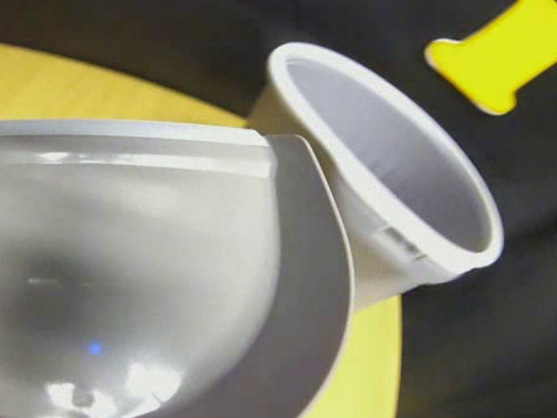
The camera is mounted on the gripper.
Input: Verify: the spot at (x=342, y=325) has smaller depth from the camera than the spot at (x=408, y=349). Reply YES or NO.
Output: YES
Input: Camera distance of the spot at (x=173, y=240) in inches?
Output: 6.1
Input: depth from camera for the spot at (x=0, y=235)
I need it in inches.
Output: 4.8
Input: Distance, the spot at (x=342, y=325) to the spot at (x=408, y=349) in inches?
Output: 17.4
Input: What's the distance from my viewpoint to the spot at (x=165, y=213) in inches?
Output: 6.1
Input: Compute the depth of the spot at (x=300, y=276) in camera coordinates. I need it in inches.
Output: 6.3
Input: Is the spot at (x=22, y=31) less than 12in away from where the picture was taken? Reply YES or NO.
Output: NO
Input: I'm wondering how far the spot at (x=173, y=240) is from the spot at (x=165, y=213). I need it in inches.
Output: 0.5
